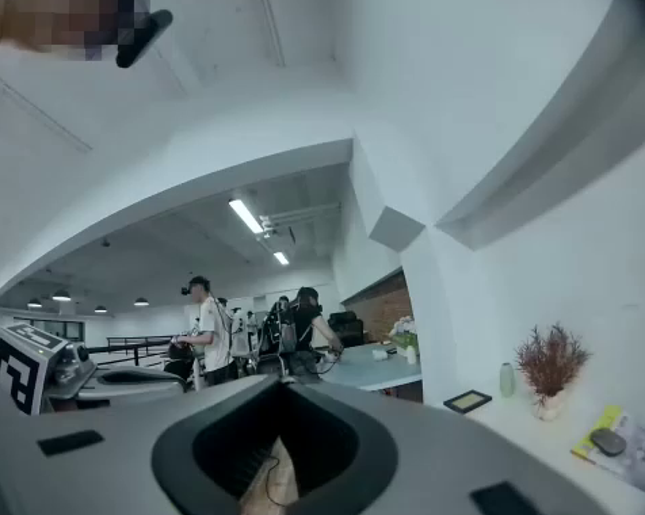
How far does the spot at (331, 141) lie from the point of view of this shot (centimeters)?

113.8

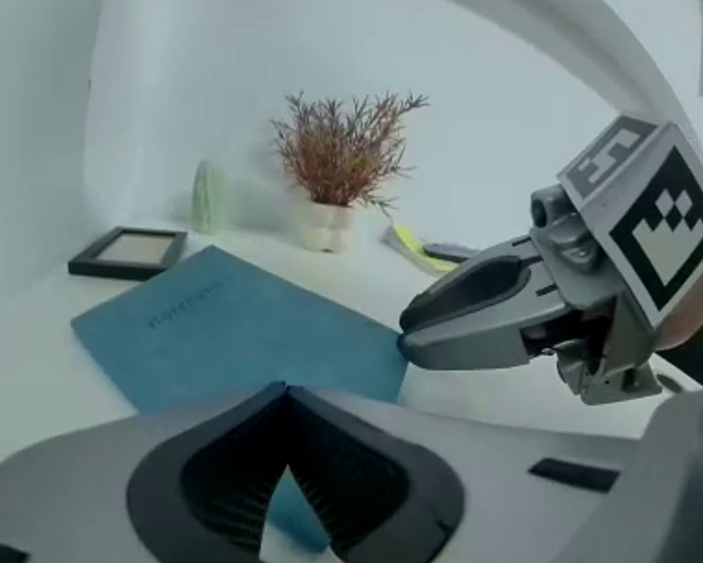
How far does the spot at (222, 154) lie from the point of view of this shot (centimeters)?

43.6

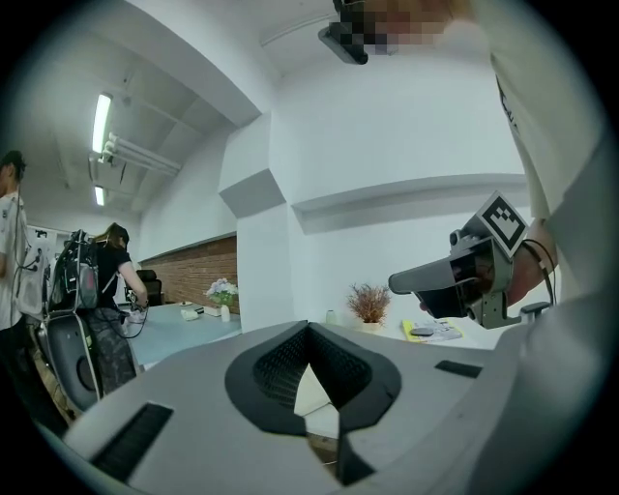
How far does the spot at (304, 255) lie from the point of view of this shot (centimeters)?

85.7

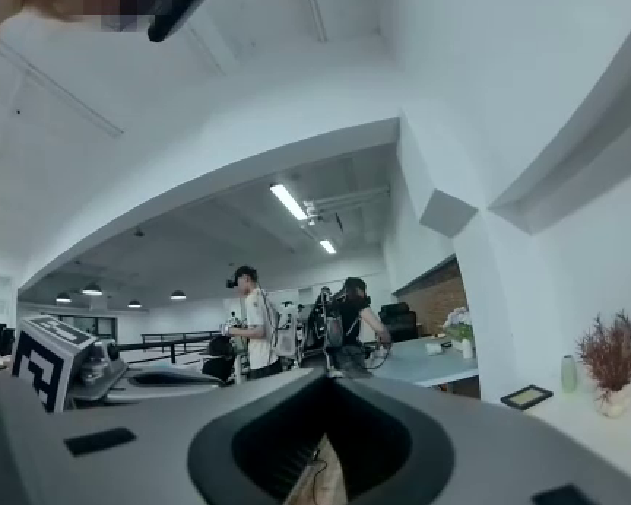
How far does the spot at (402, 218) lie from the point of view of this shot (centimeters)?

257.6

